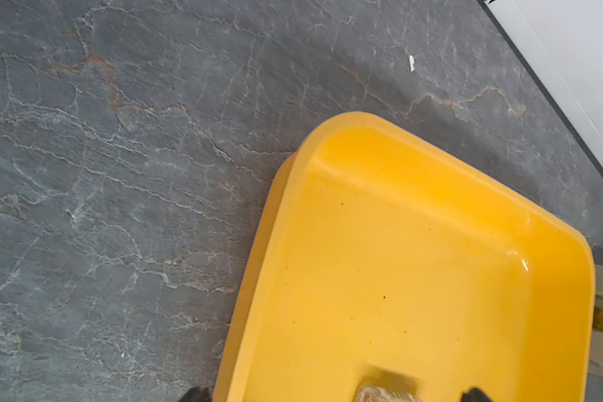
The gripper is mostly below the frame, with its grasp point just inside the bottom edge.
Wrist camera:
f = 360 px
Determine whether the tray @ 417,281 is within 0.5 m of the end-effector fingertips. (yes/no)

yes

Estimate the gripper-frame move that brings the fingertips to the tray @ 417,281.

0.073 m to the right / 0.126 m down / 0.197 m forward

